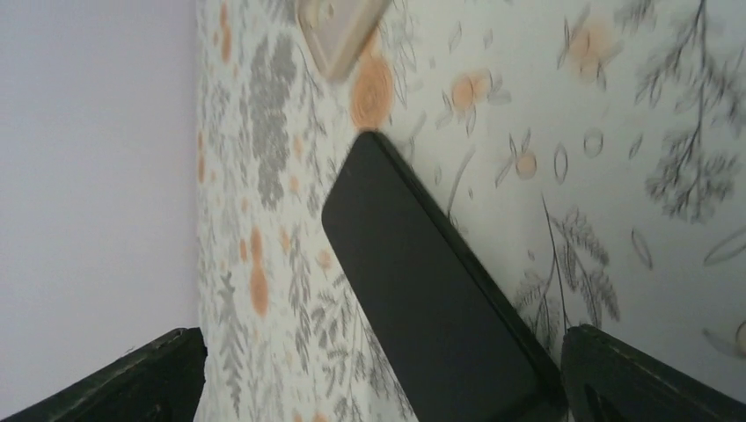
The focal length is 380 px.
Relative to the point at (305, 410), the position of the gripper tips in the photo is higher.
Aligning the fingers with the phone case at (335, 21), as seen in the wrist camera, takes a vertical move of 7.8cm up.
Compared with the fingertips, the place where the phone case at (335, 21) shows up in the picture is higher.
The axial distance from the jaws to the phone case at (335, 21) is 18.4cm.
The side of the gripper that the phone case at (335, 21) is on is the left.
